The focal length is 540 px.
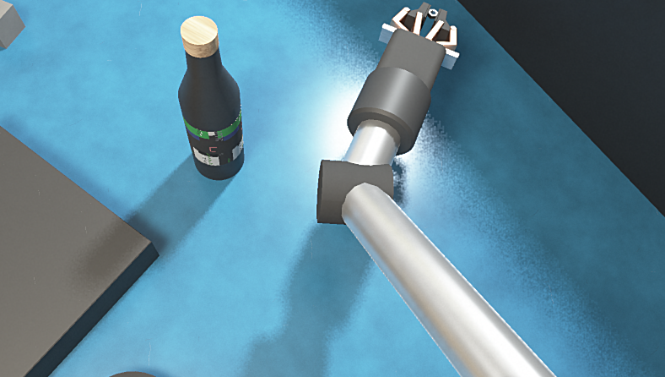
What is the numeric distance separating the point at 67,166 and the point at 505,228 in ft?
1.73

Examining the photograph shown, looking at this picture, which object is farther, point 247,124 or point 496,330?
point 247,124

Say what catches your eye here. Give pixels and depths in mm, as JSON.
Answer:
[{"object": "bottle", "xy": [210, 103], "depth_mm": 509}]

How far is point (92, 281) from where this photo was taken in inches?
20.98

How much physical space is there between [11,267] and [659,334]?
0.71 metres

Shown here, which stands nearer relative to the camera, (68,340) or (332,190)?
(332,190)

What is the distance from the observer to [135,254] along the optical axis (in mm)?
549

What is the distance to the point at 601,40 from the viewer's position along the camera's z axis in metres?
0.64

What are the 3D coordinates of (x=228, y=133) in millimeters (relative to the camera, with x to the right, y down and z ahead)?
(-108, -56, 559)

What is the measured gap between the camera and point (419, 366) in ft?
1.92

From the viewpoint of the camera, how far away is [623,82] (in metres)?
0.65

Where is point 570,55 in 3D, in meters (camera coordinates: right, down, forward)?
(0.306, -0.171, 0.692)

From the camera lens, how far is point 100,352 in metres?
0.55

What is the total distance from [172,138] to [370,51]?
0.967 feet

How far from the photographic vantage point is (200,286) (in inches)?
23.35

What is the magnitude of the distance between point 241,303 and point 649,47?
0.53 meters

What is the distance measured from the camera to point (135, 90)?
26.92 inches

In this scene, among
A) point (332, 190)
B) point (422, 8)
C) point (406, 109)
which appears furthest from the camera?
point (422, 8)
